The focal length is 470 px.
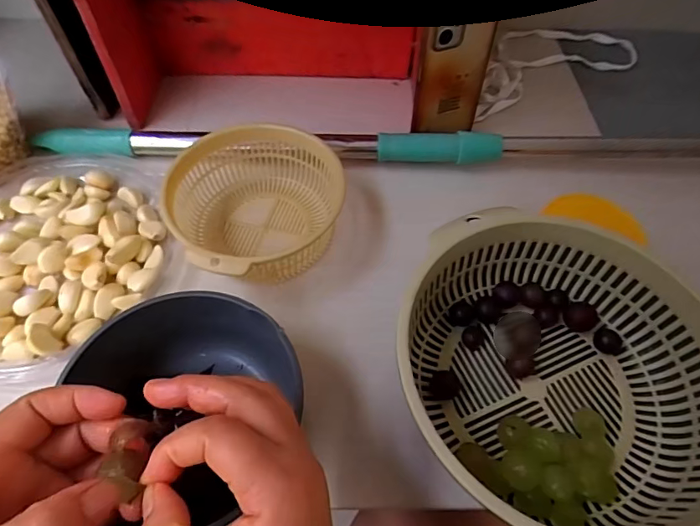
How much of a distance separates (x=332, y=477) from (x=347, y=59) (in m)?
0.46

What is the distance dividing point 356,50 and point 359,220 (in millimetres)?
231

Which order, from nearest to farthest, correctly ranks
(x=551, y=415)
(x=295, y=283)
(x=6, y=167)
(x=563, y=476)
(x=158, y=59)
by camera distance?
1. (x=563, y=476)
2. (x=551, y=415)
3. (x=295, y=283)
4. (x=6, y=167)
5. (x=158, y=59)

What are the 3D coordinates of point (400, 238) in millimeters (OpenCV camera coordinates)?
(48, -23, 442)

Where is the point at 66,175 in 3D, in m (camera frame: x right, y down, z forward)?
(-0.284, -0.088, 0.467)

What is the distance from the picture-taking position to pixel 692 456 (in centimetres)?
31.2

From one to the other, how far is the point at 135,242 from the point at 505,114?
43.1cm

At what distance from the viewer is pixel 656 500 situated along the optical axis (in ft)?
1.00

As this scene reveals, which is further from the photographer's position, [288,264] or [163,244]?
[163,244]

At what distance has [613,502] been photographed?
31.9cm

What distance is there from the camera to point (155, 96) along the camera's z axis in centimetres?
55.4

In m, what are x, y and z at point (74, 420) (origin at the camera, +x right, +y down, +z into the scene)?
(-0.138, 0.079, 0.233)

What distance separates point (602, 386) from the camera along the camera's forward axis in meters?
0.37

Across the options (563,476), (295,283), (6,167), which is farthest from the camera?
(6,167)

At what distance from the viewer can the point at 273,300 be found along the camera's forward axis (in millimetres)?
409

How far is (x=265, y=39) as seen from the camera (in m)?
0.56

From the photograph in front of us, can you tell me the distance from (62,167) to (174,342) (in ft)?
0.81

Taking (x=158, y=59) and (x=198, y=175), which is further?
(x=158, y=59)

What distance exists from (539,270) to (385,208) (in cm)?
15.6

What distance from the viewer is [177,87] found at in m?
0.56

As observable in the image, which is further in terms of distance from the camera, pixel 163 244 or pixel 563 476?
pixel 163 244

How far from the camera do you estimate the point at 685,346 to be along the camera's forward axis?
34.4 cm

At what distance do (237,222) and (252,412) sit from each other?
26.5 cm
